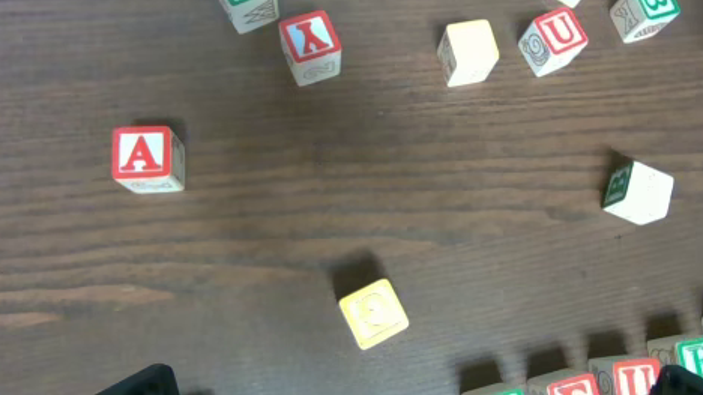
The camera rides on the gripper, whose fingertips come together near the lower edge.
For the jaws to point directly at the pale cube at (552, 42), the camera frame direction is up.
With respect to the fingers, the yellow-faced cube at (374, 316) is located on the left.
Depth-wise, along the approach, the pale cube at (552, 42) lies in front of the fingers by 27.4 cm.
In this image, the pale cube at (552, 42) sits on the gripper's right.
